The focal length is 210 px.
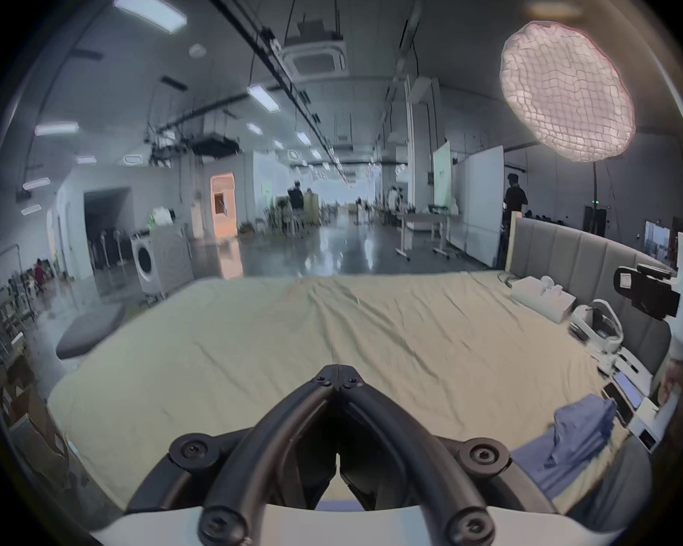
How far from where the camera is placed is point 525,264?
90.9 centimetres

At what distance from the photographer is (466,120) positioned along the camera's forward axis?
489.3cm

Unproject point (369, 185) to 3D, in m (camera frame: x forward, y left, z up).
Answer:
(6.738, -0.929, 2.984)

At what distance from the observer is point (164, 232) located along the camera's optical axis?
182.6 centimetres

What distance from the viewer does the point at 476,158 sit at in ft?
8.66

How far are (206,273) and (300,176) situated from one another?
5153mm

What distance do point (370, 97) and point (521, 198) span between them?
17.974 ft

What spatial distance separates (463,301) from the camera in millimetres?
758

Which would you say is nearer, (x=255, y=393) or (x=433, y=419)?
(x=433, y=419)

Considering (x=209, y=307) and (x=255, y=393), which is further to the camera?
(x=209, y=307)

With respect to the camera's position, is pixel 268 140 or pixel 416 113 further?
pixel 268 140

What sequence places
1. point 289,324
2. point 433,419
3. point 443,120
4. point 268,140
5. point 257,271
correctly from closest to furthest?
1. point 433,419
2. point 289,324
3. point 257,271
4. point 443,120
5. point 268,140

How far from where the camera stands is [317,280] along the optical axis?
104.3 centimetres

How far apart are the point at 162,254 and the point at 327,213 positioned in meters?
5.33

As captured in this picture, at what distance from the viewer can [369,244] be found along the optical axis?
427.7cm

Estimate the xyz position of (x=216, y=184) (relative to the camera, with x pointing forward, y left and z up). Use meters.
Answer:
(6.391, 4.552, 3.233)

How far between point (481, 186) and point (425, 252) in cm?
156.3

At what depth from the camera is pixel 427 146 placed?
199.19 inches

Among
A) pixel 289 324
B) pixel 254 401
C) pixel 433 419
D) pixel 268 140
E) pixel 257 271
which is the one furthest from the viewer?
pixel 268 140

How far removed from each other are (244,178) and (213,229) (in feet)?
6.89

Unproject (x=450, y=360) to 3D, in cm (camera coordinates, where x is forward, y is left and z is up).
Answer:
(45.8, -27.7, -22.3)

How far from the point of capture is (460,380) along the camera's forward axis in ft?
1.28

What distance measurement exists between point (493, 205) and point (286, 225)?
533.5 centimetres
